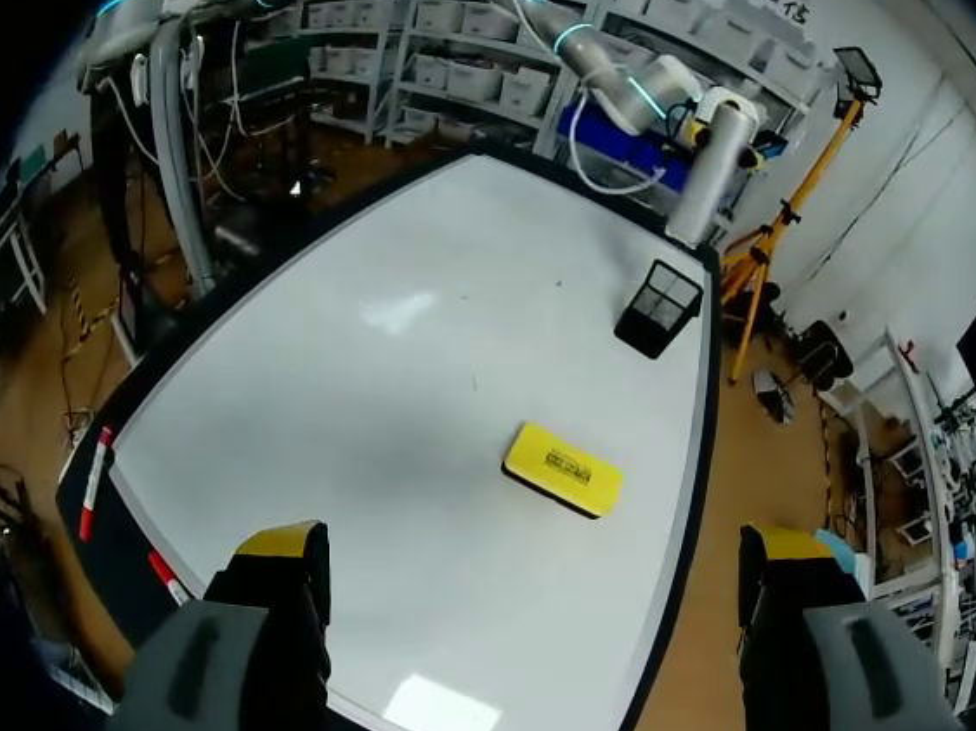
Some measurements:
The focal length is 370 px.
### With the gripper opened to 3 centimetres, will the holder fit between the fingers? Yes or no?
no

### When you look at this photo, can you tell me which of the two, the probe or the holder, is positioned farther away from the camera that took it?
The holder, it's more distant.

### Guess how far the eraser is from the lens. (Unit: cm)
I'd say 32.2 centimetres.

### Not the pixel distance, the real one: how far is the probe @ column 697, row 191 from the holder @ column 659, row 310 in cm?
The distance is about 15.7 centimetres.

